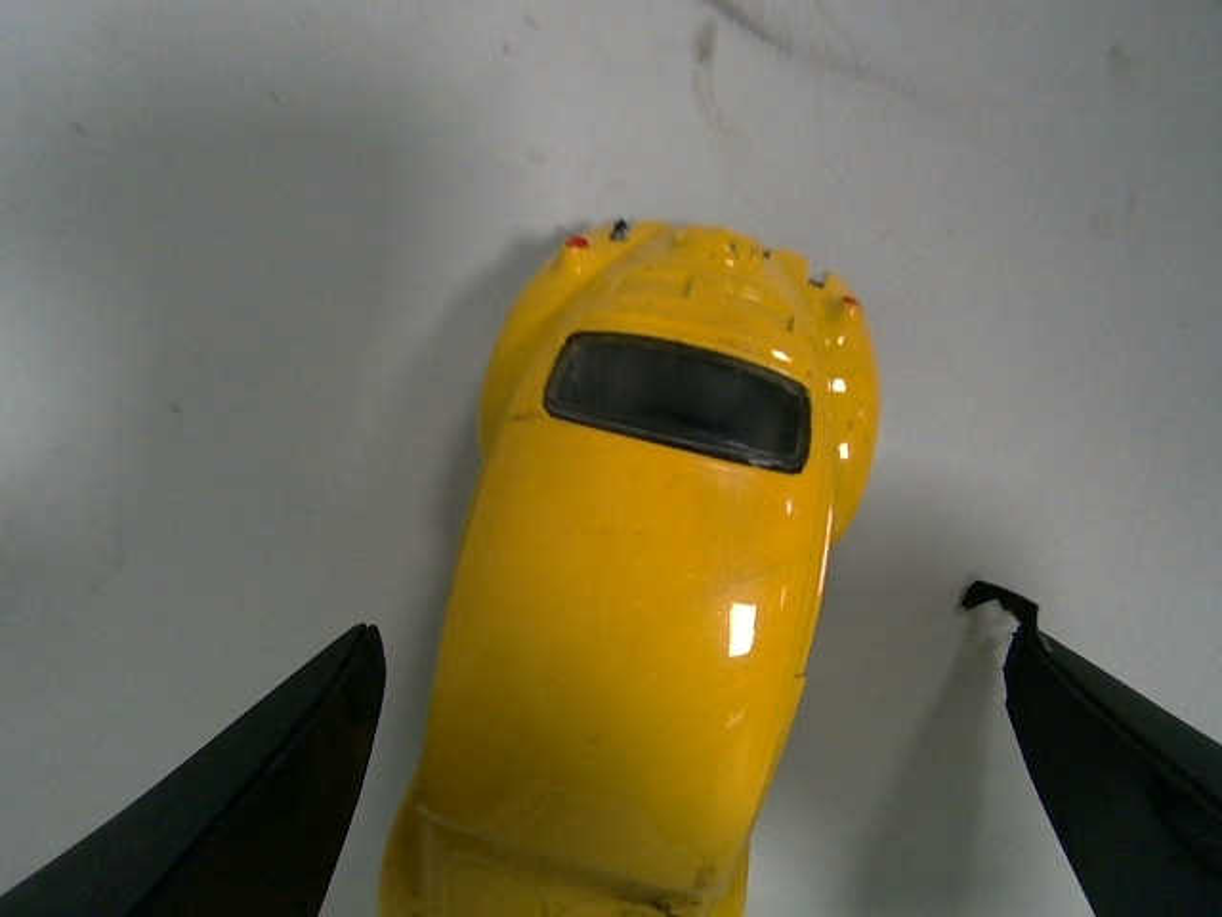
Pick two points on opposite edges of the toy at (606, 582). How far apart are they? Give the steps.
Physical span ≈ 3.7 cm
Endpoints: (459, 552), (816, 627)
Span in pixels = √((816 - 459)² + (627 - 552)²) = 365 px
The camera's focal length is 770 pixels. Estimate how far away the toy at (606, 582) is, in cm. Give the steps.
Depth = focal length · physical span / span in pixels = 770 · 3.7 / 365 = 7.8 cm
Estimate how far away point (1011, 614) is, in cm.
10.7
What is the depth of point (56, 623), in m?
0.12
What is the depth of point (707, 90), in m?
0.11
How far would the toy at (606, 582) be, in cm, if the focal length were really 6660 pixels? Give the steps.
Depth = focal length · physical span / span in pixels = 6660 · 3.7 / 365 = 67.5 cm
